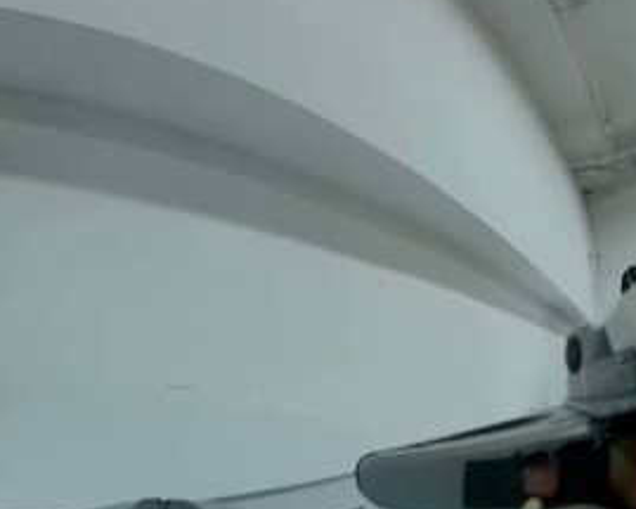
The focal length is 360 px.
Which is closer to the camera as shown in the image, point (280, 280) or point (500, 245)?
point (280, 280)

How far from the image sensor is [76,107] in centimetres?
46.7

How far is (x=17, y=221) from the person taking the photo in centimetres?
36.7

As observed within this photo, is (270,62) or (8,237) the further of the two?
(270,62)

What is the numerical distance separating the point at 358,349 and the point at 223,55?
0.624m

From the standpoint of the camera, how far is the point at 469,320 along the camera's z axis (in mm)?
1280

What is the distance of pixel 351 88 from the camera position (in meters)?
0.710

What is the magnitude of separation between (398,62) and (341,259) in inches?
20.50

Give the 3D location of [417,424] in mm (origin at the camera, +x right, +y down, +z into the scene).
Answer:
(292, 441, 950)

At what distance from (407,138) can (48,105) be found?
700 millimetres

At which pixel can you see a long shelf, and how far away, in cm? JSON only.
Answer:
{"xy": [197, 124], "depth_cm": 59.4}

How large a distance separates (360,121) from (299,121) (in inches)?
5.23

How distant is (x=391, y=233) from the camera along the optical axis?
0.996 metres

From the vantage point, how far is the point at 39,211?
15.42 inches

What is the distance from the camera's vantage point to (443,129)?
1006 millimetres

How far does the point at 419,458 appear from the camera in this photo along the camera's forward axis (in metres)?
0.146

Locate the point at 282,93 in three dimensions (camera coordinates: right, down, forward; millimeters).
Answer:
(-43, -249, 560)

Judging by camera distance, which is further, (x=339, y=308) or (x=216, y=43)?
(x=339, y=308)
